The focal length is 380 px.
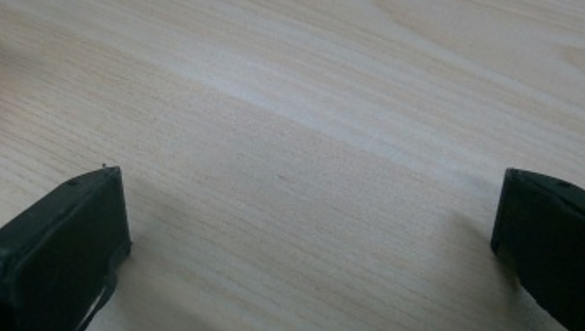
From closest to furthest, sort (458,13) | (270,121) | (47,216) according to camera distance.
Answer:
(47,216) → (270,121) → (458,13)

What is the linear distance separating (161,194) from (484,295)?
8.7 centimetres

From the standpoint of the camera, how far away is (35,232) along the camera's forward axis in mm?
59

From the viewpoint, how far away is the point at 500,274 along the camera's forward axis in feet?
0.321

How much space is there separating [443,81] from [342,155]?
44mm

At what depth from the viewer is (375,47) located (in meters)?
0.129

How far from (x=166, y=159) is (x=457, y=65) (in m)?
0.098

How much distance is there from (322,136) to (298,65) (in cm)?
2.8

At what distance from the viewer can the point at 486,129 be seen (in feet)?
0.381

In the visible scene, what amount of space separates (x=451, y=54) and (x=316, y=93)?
0.161ft

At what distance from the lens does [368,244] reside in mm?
100

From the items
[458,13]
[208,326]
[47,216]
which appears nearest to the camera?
[47,216]

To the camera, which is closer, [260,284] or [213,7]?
[260,284]

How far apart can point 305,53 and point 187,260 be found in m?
0.076

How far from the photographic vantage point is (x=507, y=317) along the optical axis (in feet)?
0.307

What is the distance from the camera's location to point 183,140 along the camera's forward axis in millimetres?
110

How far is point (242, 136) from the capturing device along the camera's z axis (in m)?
0.112

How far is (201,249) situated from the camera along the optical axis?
97 mm

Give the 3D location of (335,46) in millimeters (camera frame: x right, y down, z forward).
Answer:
(14, -41, 128)

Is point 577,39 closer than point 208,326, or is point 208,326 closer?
point 208,326

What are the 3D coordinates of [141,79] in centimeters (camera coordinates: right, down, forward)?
(-4.9, -2.8, 11.9)

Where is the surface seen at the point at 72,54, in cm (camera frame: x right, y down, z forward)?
(-7.4, -3.7, 12.3)

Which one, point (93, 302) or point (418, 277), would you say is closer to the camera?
point (93, 302)
